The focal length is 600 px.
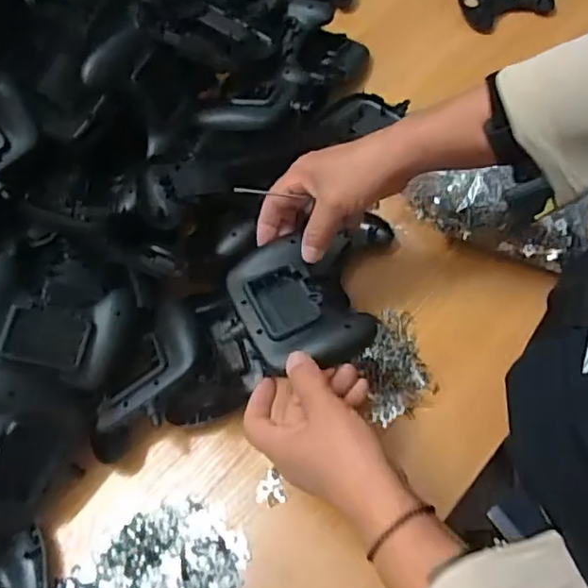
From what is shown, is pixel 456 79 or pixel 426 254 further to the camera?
pixel 456 79

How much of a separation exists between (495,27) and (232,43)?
0.36m

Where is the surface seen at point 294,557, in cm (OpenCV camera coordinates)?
(0.2, 20.7, 48.1)

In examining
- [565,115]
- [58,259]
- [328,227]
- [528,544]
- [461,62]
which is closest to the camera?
[528,544]

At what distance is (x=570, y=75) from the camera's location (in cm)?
37.1

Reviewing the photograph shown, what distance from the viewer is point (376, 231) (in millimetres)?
599

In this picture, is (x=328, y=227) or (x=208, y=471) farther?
(x=208, y=471)

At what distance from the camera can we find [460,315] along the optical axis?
555 millimetres

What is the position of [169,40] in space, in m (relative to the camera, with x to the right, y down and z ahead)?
(-0.120, -0.249, 0.588)

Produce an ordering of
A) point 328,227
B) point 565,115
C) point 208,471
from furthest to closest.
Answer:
point 208,471 > point 328,227 > point 565,115

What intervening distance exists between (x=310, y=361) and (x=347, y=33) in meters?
0.55

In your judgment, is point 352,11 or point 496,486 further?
point 352,11

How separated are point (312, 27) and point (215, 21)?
11.3cm

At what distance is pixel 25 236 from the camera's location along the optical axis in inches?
22.48

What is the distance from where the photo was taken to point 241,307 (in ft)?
1.53

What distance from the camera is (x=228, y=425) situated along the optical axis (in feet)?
1.74

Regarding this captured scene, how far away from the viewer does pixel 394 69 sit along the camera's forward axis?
2.518 ft

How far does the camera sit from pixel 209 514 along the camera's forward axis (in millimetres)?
497

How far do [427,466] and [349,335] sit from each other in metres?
0.14

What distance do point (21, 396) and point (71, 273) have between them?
133 millimetres

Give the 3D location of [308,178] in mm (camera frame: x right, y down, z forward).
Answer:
(12, -90, 463)

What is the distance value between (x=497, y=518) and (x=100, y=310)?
350mm

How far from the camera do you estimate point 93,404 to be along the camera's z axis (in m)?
0.51
